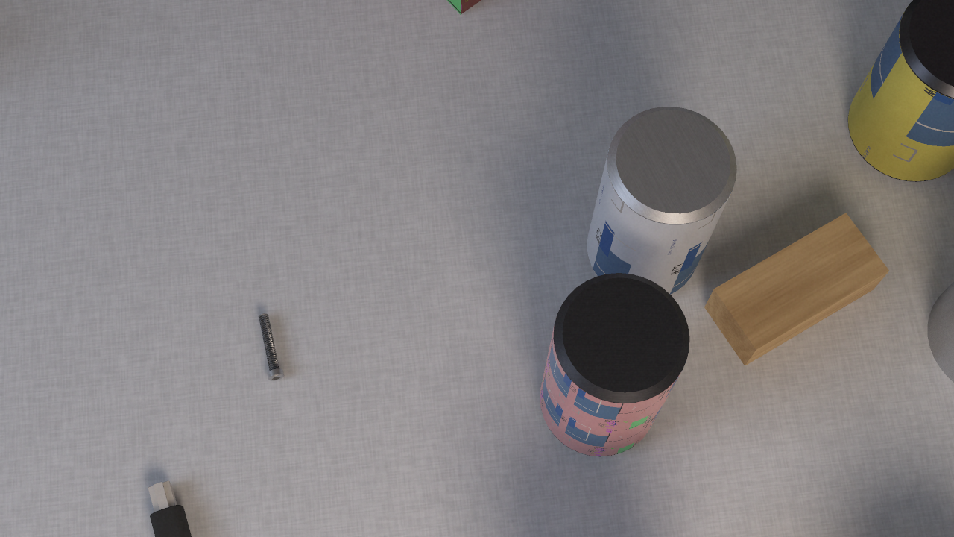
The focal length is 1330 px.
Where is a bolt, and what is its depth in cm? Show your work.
Pixel: (270, 349)
Endpoints: (263, 313), (276, 380)
Size in pixels = sqrt((276 - 263)**2 + (380 - 313)**2) = 68 px
Actual size ~ 4.1 cm
Depth = focal length * actual size / size in pixels = 1330 * 4.1 / 68 = 80.2 cm
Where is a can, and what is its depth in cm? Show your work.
Pixel: (660, 196)
Endpoints: (601, 181), (721, 212)
Size in pixels = sqrt((721 - 601)**2 + (212 - 181)**2) = 124 px
Actual size ~ 6.3 cm
Depth = focal length * actual size / size in pixels = 1330 * 6.3 / 124 = 67.6 cm
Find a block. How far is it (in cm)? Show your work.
Pixel: (795, 289)
Endpoints: (721, 332), (869, 244)
Size in pixels = sqrt((869 - 721)**2 + (332 - 244)**2) = 172 px
Actual size ~ 9.7 cm
Depth = focal length * actual size / size in pixels = 1330 * 9.7 / 172 = 75.0 cm
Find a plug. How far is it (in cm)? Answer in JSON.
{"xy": [167, 512], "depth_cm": 71.4}
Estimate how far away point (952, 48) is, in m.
0.71
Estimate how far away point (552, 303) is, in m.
0.77
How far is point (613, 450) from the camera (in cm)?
72.7
